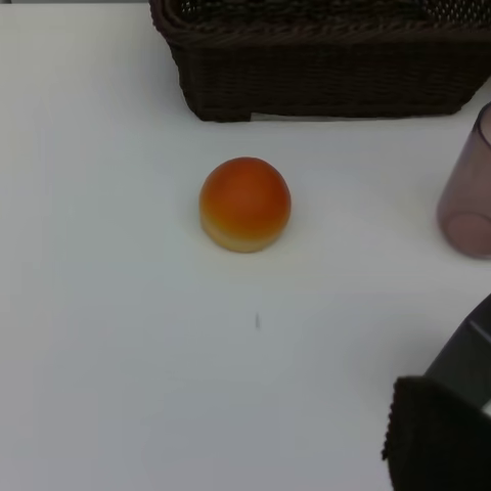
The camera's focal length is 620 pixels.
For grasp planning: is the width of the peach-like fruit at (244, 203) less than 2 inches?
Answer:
no
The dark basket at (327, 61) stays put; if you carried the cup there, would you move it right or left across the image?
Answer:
left
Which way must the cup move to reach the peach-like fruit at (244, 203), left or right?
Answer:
left
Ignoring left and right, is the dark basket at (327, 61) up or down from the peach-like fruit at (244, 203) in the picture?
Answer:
up
